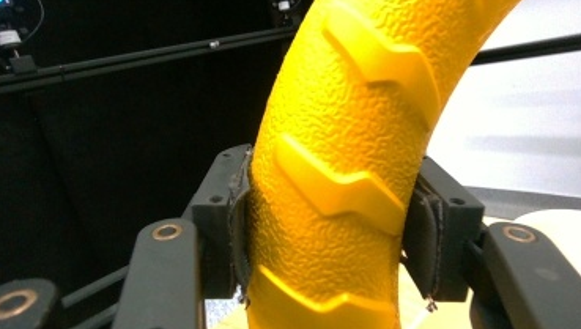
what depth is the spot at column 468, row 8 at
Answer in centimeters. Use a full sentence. The spot at column 468, row 8 sits 6.3cm from the camera.
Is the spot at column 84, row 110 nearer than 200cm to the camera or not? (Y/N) Y.
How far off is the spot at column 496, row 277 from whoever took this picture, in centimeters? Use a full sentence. The distance between the lens and the spot at column 496, row 277 is 6.4cm.
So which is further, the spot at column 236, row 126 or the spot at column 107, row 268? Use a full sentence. Of the pair the spot at column 236, row 126 and the spot at column 107, row 268, the one farther out is the spot at column 236, row 126.
